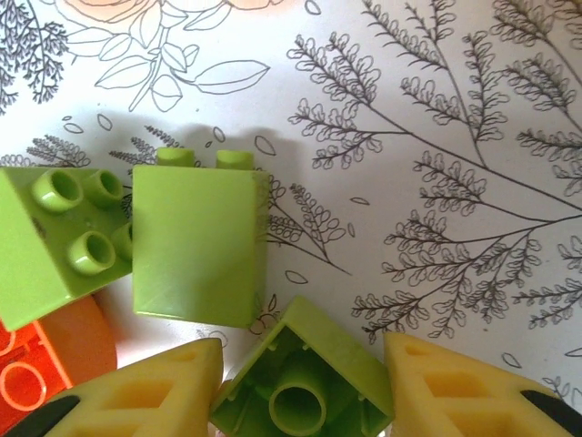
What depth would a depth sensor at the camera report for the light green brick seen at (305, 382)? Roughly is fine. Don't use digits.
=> Eighty-three millimetres
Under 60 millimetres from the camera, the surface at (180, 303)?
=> No
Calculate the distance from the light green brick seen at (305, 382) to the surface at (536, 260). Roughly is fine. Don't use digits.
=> Sixty-six millimetres
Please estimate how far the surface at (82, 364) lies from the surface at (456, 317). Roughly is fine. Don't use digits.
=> Ninety-eight millimetres
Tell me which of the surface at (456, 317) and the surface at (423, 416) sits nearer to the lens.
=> The surface at (423, 416)
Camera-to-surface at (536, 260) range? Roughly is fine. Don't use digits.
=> Eighty-nine millimetres
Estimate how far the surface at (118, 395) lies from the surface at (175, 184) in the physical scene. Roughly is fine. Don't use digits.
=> Forty-six millimetres
